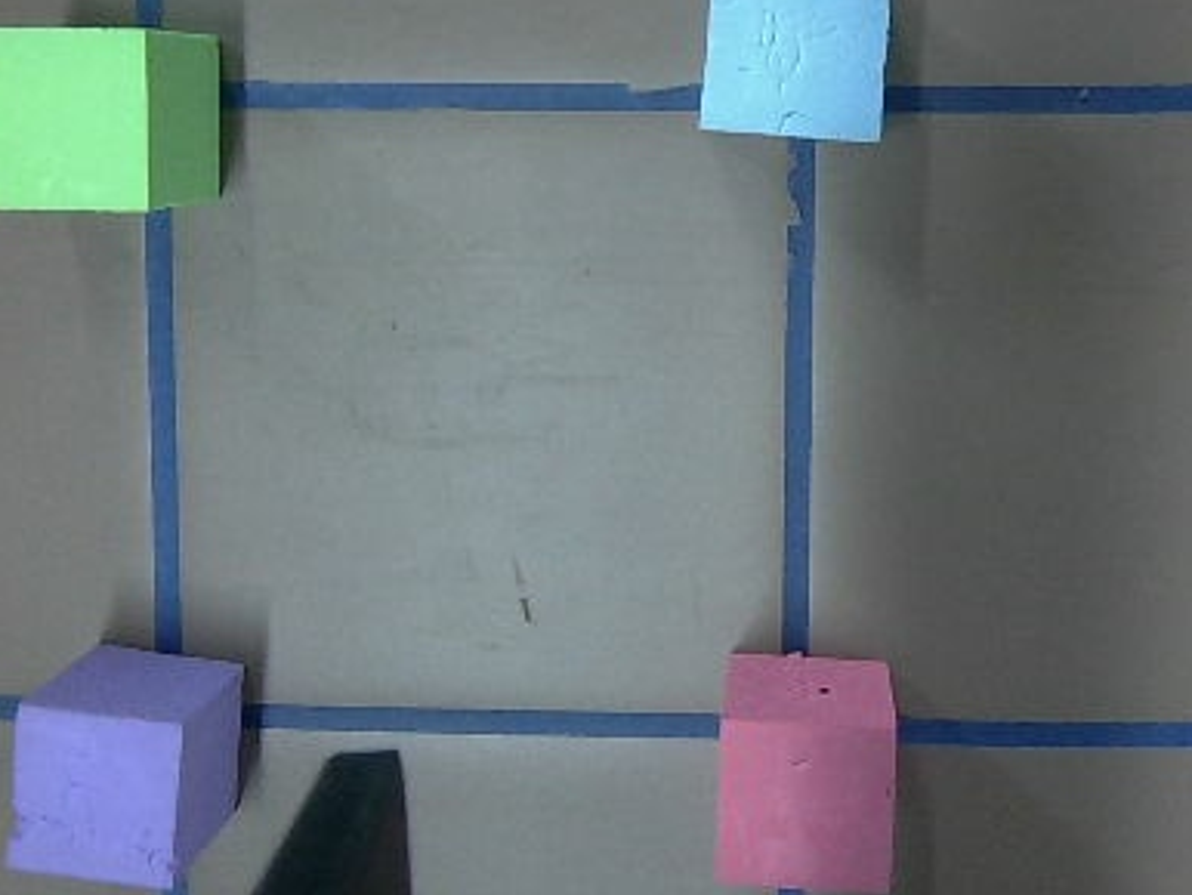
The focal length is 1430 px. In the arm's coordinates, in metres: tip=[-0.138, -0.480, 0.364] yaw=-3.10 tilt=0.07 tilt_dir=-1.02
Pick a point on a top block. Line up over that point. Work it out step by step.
Top block: at (91, 118)
Going straight down, the gripper lands at: (798, 364)
Offset right in the picture ≈ -0.230 m
Offset up in the picture ≈ 0.093 m
Picture right, in the arm's axes = (cos(yaw), sin(yaw)) = (cos(-3.10), sin(-3.10)) = (-0.999, -0.042)
Picture up, in the arm's axes = (-sin(yaw), cos(yaw)) = (0.042, -0.999)
Move = offset right * picture right + offset up * picture up = -0.230 * (-0.999, -0.042) + 0.093 * (0.042, -0.999) = (0.234, -0.083) m
New position = tip + move = (-0.138, -0.480) + (0.234, -0.083) = (0.096, -0.563) m
Distance to move = sqrt(0.234^2 + (-0.083)^2) = 0.248 m
Lined up before the move (within 0.02 m)? 0.248 >= 0.02, so no
